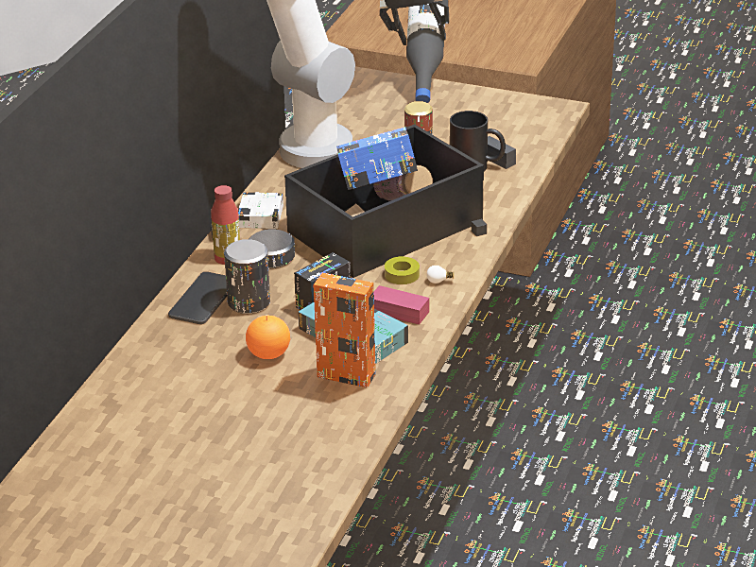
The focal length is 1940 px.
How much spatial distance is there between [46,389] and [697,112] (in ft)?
8.071

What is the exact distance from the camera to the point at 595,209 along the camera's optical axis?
486.2cm

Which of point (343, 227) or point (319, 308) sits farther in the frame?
point (343, 227)

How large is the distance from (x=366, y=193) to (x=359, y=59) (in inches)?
35.10

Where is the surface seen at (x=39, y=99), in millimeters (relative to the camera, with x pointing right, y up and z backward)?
(-557, 302, -3184)

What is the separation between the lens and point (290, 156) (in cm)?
374.1

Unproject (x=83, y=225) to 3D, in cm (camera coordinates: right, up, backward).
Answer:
(-51.9, 10.3, -341.9)

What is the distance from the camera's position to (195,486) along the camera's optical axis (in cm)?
294.4

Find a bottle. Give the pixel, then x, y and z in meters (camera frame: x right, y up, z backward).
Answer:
(224, 222), at (-0.270, 0.107, -3.414)

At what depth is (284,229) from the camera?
3561 millimetres

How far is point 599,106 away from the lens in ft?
16.387

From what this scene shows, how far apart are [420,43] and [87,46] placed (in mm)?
833

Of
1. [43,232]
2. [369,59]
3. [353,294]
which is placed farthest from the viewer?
[369,59]

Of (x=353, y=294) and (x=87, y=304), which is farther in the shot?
(x=87, y=304)

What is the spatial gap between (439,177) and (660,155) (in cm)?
159.7

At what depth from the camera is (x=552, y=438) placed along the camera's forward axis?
4088mm

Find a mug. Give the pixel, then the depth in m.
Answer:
(473, 136), 3.667 m

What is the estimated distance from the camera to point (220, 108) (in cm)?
390.4

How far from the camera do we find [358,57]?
4.447 meters
